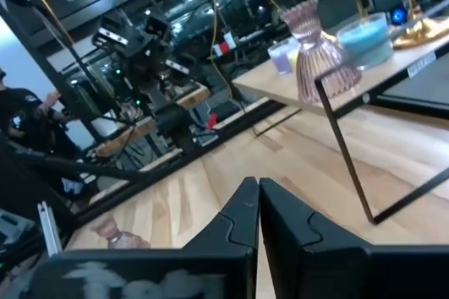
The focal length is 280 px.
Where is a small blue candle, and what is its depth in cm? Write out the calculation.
Location: (361, 34)
Edge pixels: (347, 52), (388, 33)
Size in pixels = sqrt((388 - 347)^2 + (52 - 33)^2) = 45 px
True size: about 4.6 cm
Distance from the camera = focal length * true size / size in pixels = 280 * 4.6 / 45 = 28.6 cm
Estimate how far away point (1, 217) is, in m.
0.671
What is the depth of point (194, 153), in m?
0.737
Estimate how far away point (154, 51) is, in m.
0.503
